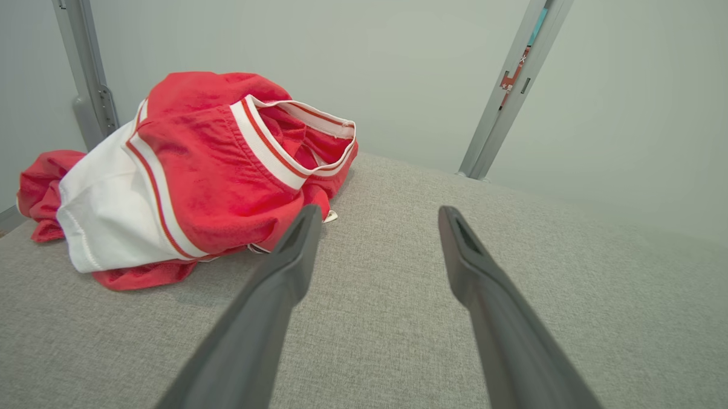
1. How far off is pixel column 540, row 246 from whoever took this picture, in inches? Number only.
13.2
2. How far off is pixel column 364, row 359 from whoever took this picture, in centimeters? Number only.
19.9
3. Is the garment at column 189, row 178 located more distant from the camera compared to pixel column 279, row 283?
yep
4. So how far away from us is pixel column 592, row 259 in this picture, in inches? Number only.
13.1
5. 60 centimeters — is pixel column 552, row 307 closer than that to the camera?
yep
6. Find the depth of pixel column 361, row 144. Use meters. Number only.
0.761
